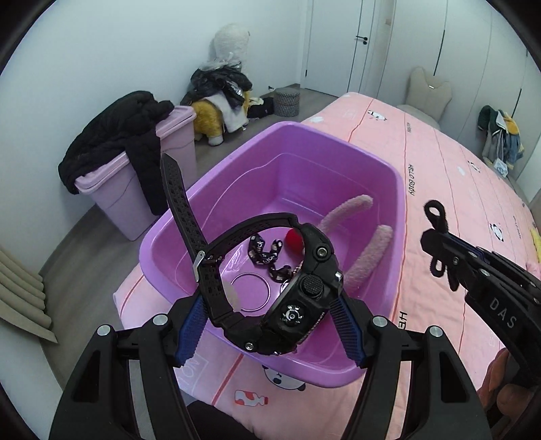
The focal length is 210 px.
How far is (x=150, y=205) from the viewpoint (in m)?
0.91

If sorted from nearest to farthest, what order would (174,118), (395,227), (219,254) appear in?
(219,254), (395,227), (174,118)

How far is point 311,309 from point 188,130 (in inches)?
43.31

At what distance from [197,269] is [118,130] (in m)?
0.93

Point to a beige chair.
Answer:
(427, 91)

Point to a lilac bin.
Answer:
(135, 190)

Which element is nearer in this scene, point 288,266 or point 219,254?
point 219,254

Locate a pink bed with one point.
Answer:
[456,190]

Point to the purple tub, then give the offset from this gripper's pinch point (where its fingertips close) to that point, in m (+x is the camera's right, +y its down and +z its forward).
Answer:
(399,190), offset (0.205, -0.093, 0.152)

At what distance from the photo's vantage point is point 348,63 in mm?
1960

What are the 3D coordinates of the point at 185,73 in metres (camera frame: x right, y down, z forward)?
(-0.627, -1.116, 1.123)

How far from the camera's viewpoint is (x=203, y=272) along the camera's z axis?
97 millimetres

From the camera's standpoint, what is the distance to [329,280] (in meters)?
0.08

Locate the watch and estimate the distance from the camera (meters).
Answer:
[270, 291], 0.358 meters

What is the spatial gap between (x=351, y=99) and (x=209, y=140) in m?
1.06

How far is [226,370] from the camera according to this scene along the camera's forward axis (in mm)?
268

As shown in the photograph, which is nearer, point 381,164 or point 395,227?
point 395,227

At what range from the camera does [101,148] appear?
62.1cm

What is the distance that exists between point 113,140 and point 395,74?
2.34 m

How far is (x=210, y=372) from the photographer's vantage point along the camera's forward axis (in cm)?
26.5

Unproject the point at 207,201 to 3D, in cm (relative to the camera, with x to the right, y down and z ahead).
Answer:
(-8.2, -3.2, 25.9)

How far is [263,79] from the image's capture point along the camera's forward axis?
1958 millimetres
